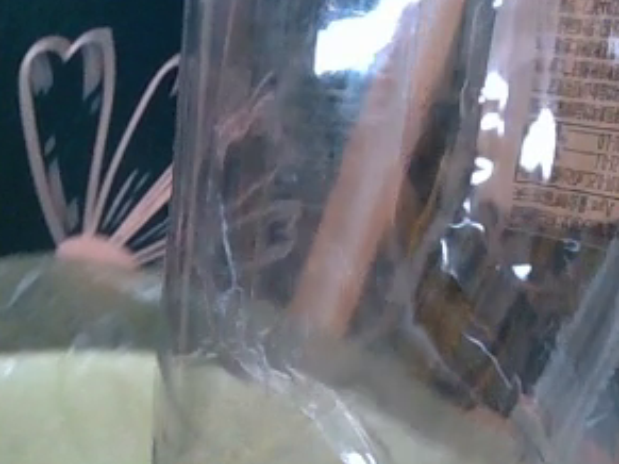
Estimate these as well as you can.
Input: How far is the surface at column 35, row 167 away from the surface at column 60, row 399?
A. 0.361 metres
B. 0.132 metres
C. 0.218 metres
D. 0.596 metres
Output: B
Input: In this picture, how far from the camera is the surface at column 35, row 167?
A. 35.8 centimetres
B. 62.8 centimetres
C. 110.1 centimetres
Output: A
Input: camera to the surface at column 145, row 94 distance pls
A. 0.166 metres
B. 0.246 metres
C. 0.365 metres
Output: C
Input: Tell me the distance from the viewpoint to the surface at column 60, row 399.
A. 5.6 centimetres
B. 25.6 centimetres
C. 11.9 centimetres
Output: B
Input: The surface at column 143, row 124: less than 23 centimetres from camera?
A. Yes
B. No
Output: B
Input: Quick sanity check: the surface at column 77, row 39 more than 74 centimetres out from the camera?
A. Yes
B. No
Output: B
